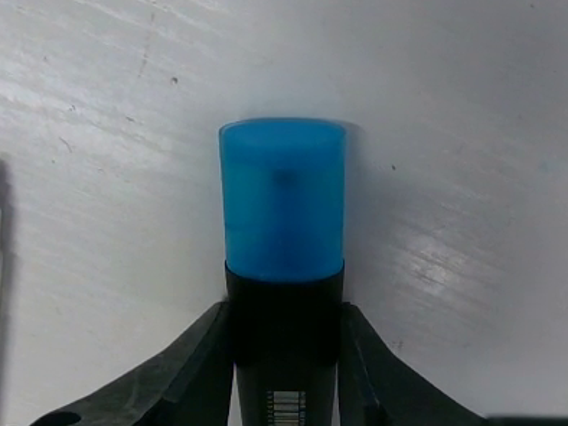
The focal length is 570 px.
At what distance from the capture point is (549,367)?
0.493 ft

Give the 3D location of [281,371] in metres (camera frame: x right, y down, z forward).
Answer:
(0.000, 0.039, 0.137)

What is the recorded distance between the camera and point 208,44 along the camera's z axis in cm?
11.7

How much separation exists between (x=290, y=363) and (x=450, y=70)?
7.6 cm

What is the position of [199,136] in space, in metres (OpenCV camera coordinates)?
(-0.018, -0.017, 0.126)

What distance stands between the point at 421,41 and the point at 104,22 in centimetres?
6.4

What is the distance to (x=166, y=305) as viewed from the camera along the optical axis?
147mm

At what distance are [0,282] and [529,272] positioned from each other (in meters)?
0.13

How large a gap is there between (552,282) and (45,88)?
4.99 inches

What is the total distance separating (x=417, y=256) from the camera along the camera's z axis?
13.7 centimetres

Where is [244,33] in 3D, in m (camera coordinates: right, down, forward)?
(-0.008, -0.036, 0.116)

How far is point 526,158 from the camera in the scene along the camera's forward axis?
124 millimetres

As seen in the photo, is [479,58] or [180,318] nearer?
[479,58]

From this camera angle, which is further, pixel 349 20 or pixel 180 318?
pixel 180 318

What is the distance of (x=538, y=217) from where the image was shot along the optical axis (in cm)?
13.1

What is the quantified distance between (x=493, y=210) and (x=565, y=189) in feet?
0.06

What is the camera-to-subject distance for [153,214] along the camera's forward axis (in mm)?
136

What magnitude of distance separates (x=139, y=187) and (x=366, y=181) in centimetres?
5.2

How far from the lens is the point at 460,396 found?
15.7cm

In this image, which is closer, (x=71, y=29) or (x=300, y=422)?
(x=71, y=29)

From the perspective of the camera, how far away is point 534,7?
111 millimetres
